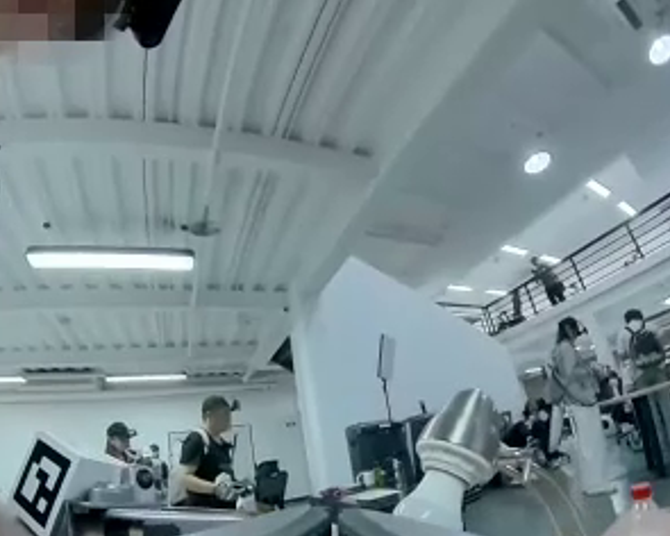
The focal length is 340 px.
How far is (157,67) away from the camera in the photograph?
1.500 metres

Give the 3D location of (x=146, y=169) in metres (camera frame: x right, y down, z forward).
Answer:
(-1.134, -0.639, 1.990)

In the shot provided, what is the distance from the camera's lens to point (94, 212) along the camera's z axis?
2132 mm

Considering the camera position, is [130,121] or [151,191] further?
[151,191]

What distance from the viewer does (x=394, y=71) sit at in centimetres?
178.6

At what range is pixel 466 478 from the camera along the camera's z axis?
7.38 inches

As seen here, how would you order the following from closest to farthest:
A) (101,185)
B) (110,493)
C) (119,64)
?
(110,493)
(119,64)
(101,185)

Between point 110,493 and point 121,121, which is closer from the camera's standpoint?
point 110,493

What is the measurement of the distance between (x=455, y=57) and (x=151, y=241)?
2.330 m

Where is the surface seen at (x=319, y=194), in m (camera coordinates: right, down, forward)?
(-0.113, -0.532, 2.510)

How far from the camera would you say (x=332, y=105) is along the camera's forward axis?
1922mm

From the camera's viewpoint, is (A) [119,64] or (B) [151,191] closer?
(A) [119,64]

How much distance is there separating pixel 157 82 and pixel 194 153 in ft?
1.323

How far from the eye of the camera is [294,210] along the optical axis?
8.534 feet

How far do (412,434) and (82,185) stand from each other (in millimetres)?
3412

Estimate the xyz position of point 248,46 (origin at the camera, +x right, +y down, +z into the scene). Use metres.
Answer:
(-0.395, -1.050, 1.530)

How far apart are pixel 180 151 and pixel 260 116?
46.3cm

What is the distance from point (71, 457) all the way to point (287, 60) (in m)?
1.858

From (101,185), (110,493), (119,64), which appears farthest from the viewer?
(101,185)

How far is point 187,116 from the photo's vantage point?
1.771 meters

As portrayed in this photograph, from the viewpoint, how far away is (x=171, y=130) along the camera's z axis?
5.751 ft

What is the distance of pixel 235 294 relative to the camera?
3.357m

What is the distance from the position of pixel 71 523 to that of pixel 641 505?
2.283ft
